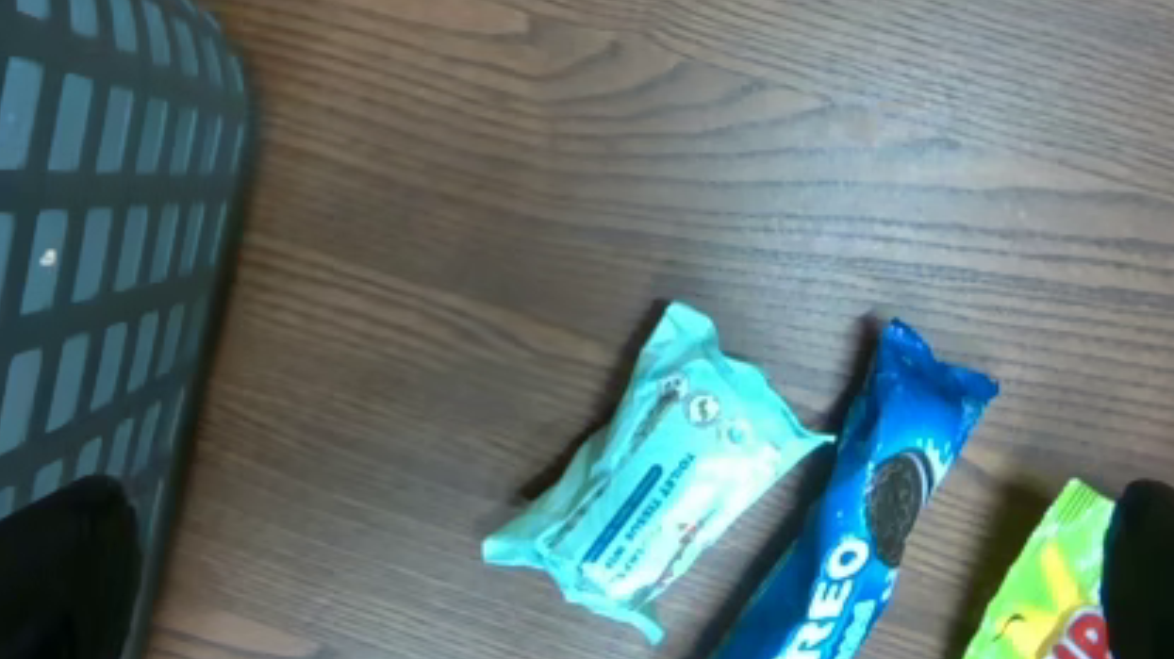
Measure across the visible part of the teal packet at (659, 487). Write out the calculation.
Real span ≈ 11.6 cm
Edges: (571, 601), (754, 367)
Span in pixels = sqrt((754 - 571)^2 + (601 - 367)^2) = 297 px
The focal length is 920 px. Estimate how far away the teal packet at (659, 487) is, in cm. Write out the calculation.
Distance from the camera = focal length * real span / span in pixels = 920 * 11.6 / 297 = 35.9 cm
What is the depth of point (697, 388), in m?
0.361
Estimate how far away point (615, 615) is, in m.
0.361
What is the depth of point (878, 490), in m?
0.347
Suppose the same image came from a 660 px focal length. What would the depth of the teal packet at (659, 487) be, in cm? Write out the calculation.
Distance from the camera = focal length * real span / span in pixels = 660 * 11.6 / 297 = 25.8 cm
